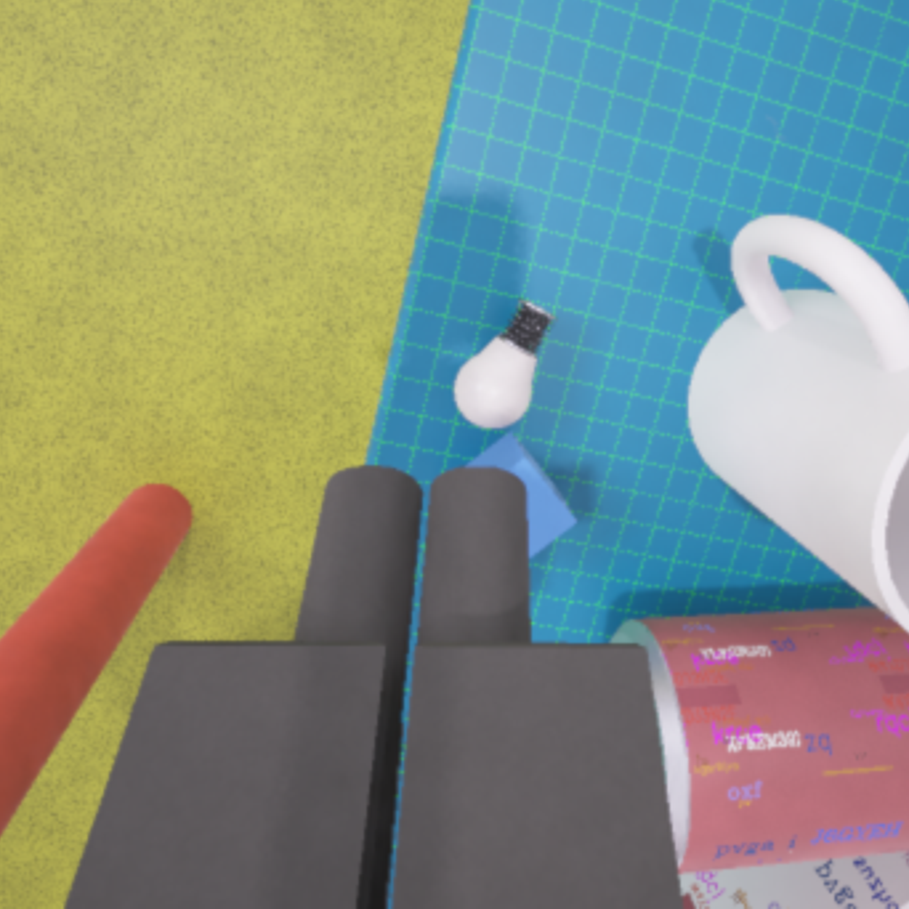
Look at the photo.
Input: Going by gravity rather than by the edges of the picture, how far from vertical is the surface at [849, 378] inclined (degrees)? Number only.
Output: 0
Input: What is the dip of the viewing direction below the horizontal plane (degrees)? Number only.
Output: 71
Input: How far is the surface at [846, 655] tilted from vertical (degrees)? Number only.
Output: 19
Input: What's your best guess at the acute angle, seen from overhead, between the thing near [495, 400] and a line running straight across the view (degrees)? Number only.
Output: 62
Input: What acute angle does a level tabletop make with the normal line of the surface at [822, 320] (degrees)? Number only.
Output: 0
